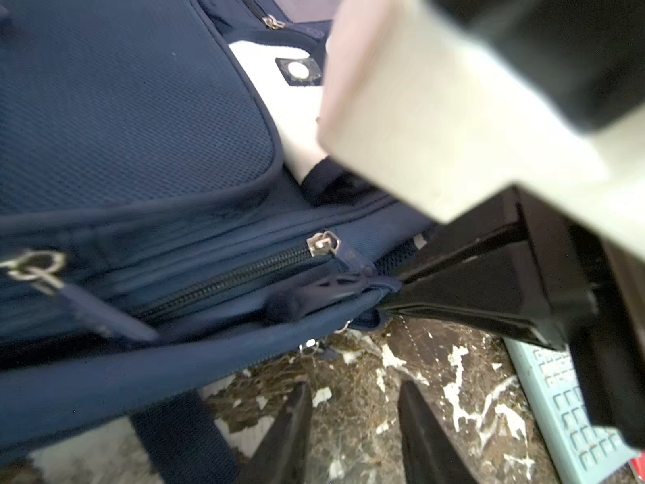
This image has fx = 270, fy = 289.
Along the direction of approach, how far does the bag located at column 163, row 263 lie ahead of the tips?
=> 2.0 cm
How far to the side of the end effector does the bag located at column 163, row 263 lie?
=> 6.4 cm left
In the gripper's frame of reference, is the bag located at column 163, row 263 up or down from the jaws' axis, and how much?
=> 4.0 cm up
